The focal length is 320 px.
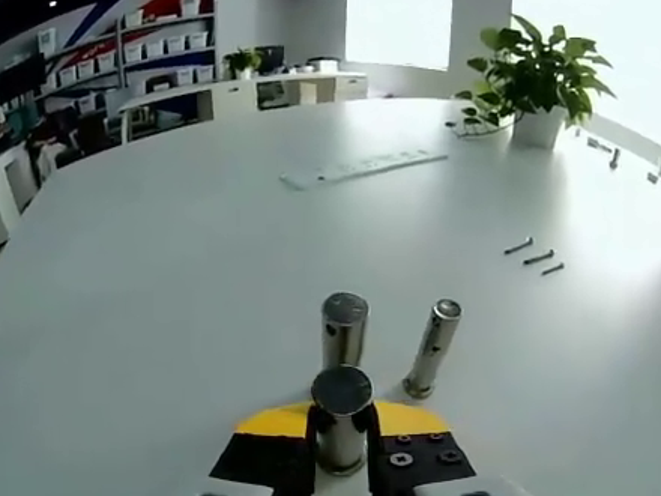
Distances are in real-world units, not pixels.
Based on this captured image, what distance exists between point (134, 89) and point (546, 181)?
5.058 metres

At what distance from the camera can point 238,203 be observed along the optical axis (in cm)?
35.7

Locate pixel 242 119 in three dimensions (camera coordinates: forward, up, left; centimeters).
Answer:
(79.3, 35.2, 23.9)

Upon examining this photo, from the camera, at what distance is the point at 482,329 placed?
0.650 feet

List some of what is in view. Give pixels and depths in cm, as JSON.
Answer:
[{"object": "white power strip", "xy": [364, 167], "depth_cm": 45.2}, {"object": "thick pin", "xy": [344, 328], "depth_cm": 12.4}, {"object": "potted plant", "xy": [534, 81], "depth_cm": 57.8}, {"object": "thinner pin", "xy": [434, 346], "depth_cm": 13.6}]

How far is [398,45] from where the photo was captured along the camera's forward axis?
296.3 cm

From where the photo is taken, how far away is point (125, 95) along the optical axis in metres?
3.479

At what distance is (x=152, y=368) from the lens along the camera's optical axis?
169 mm

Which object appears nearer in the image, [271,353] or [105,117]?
[271,353]

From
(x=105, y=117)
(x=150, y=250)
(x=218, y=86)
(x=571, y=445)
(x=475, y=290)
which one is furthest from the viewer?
(x=105, y=117)

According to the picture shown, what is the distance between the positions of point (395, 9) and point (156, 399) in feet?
12.770

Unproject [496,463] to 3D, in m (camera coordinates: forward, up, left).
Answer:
(0.119, -0.110, -0.086)

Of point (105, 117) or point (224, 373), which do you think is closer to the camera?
point (224, 373)

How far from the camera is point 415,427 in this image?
0.084m

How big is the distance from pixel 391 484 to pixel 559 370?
178mm

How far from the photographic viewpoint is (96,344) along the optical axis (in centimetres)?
17.9

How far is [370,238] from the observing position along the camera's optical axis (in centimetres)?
29.4

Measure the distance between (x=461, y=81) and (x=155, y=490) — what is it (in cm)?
311.9
